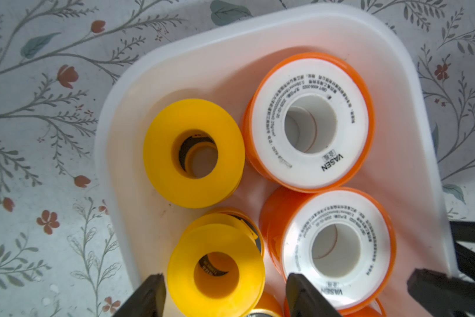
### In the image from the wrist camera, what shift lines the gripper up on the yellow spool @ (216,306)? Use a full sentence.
To face the yellow spool @ (216,306) head-on, the hand should translate 0.01 m left and 0.02 m down.

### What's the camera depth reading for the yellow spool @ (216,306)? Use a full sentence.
From where the picture was taken, the yellow spool @ (216,306) is about 0.11 m away.

